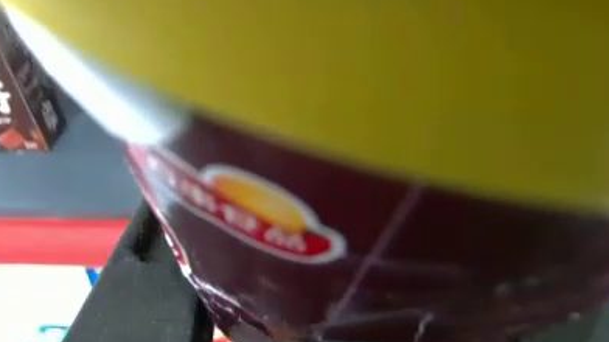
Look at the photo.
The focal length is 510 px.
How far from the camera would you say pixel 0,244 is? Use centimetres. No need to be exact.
40 centimetres or so.
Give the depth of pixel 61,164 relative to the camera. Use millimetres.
Around 434 millimetres.
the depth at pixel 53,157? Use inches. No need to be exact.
17 inches or so.
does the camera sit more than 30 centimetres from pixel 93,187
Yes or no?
yes
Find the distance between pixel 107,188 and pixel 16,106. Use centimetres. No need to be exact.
Best guess: 10 centimetres.
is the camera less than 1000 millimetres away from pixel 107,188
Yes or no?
yes
